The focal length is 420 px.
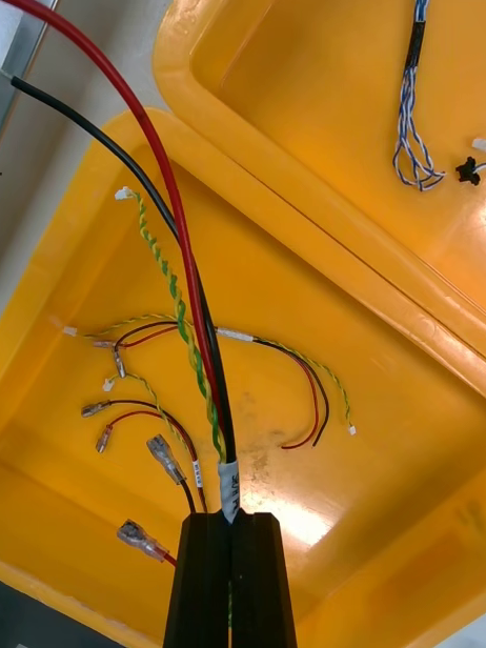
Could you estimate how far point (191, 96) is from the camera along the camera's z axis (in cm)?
16.6

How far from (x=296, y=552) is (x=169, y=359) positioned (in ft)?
0.64

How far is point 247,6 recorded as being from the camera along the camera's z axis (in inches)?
7.37

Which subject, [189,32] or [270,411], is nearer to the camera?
[189,32]

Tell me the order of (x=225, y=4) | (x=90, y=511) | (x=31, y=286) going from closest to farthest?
1. (x=225, y=4)
2. (x=31, y=286)
3. (x=90, y=511)

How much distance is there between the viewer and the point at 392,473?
12.07 inches

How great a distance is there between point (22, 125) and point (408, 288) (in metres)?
0.23

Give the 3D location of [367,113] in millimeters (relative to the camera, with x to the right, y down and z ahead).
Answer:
(67, -114, 224)

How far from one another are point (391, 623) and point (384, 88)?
1.139ft

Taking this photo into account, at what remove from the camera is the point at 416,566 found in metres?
0.30

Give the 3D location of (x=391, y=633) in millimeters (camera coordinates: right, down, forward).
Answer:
(104, 217, 291)

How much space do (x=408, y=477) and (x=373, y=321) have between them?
12.8 centimetres

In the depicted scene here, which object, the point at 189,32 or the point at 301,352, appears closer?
the point at 189,32

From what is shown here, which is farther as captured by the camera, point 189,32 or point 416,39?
point 416,39

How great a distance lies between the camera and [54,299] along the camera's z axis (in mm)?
214

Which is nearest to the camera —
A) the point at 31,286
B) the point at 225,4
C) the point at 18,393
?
the point at 225,4

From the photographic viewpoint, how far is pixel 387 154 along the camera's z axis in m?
0.23

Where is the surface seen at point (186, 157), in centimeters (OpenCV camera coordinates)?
(-2.4, -7.0, 17.4)

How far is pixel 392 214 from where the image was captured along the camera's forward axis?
0.793 ft

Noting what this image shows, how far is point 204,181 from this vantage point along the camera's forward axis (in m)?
0.18

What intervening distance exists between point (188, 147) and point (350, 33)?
11.4 centimetres

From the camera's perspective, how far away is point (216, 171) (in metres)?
0.18
